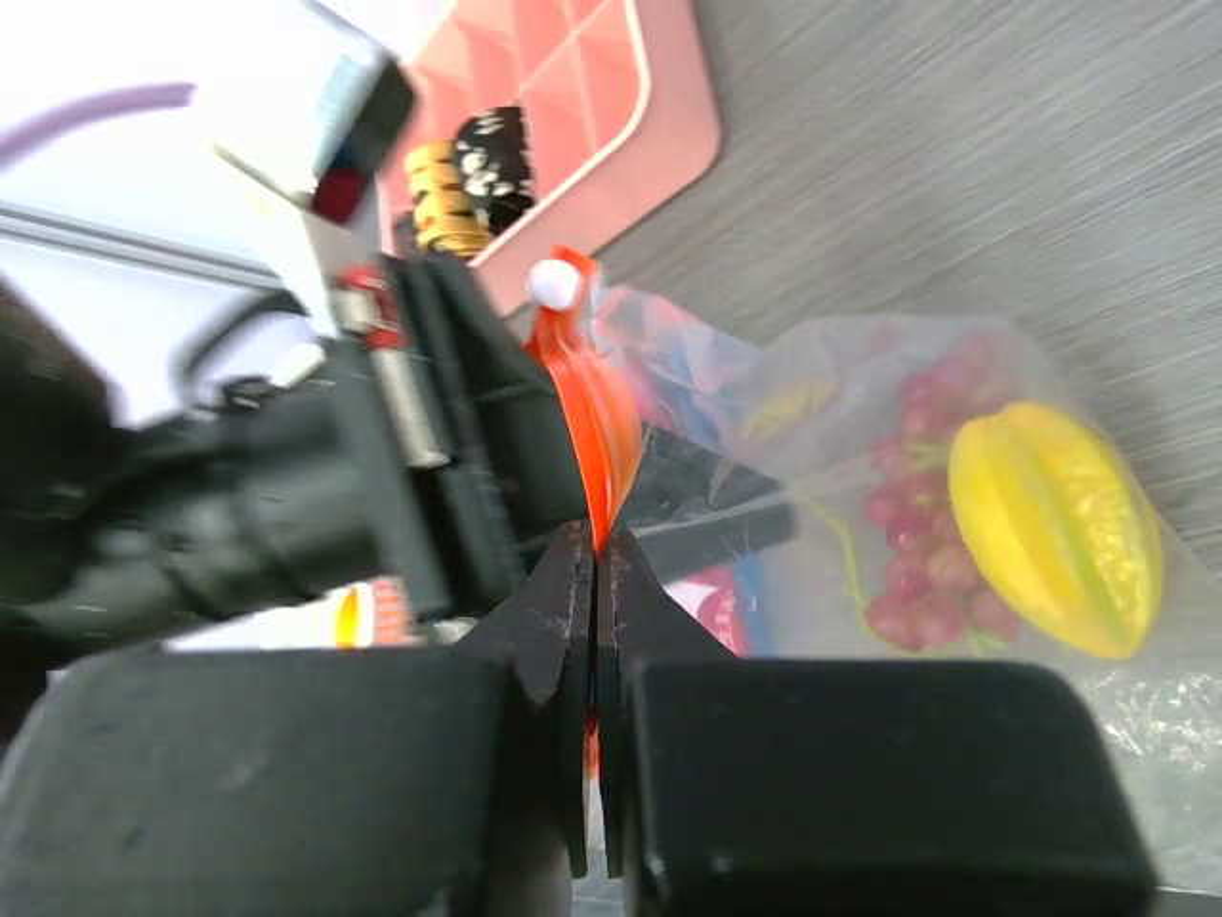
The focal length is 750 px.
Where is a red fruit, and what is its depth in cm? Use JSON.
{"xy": [951, 572], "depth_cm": 35.5}
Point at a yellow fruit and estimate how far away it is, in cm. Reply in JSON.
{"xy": [1058, 524], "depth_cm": 27.3}
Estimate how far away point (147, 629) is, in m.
0.20
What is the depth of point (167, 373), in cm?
87.8
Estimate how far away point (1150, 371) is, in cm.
30.7
